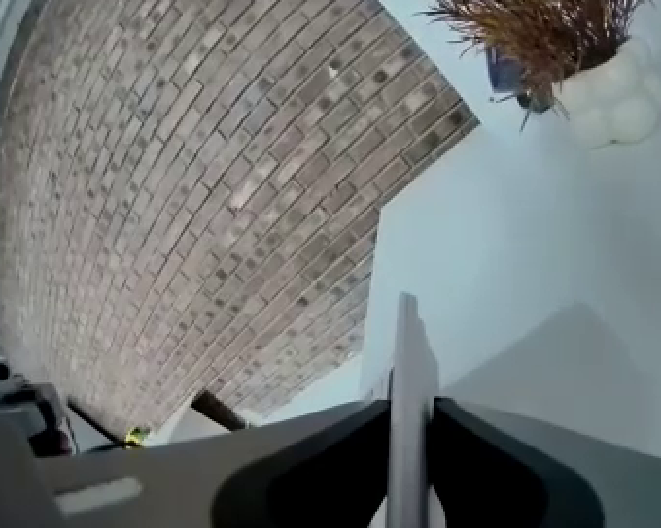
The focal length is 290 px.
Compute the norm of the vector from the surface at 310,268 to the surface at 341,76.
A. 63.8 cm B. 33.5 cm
A.
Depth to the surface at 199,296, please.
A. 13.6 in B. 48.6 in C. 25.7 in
B.
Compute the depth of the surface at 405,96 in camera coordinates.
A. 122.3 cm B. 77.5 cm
B.
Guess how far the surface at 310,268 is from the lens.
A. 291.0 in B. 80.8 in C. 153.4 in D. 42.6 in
D.
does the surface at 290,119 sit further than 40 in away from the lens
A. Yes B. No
B.
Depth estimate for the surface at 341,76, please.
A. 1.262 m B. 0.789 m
B.
